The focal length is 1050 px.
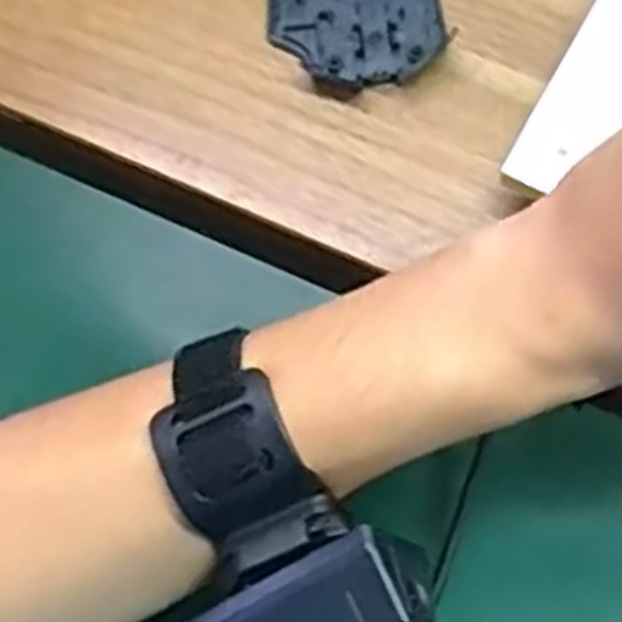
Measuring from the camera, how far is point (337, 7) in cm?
40.8

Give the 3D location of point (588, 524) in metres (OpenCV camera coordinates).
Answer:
(0.100, 0.077, 0.369)

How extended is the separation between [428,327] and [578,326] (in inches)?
1.62

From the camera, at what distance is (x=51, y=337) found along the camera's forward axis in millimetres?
427

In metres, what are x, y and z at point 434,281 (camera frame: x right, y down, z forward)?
(0.035, -0.008, 0.293)

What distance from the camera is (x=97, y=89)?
0.41 metres

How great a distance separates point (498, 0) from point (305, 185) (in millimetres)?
105

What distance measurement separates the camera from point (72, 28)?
424 millimetres

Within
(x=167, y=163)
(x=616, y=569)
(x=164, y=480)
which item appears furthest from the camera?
(x=167, y=163)

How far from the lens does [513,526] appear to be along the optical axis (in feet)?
1.22

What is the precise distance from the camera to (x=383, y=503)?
365 millimetres

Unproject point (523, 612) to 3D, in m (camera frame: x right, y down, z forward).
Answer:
(0.075, 0.107, 0.362)

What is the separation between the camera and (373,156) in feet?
1.27

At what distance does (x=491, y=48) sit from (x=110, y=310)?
18.0cm

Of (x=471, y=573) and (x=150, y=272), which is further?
(x=150, y=272)

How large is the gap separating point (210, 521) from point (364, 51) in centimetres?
19.2

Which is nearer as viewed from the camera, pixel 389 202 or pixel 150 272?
pixel 389 202

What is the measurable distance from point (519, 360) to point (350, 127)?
0.15 metres

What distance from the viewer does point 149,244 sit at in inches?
17.16

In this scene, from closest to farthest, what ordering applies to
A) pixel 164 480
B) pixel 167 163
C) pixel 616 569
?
pixel 164 480 → pixel 616 569 → pixel 167 163

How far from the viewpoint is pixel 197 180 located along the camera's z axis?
396 mm

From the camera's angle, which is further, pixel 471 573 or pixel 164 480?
pixel 471 573

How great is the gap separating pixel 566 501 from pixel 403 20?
0.19m
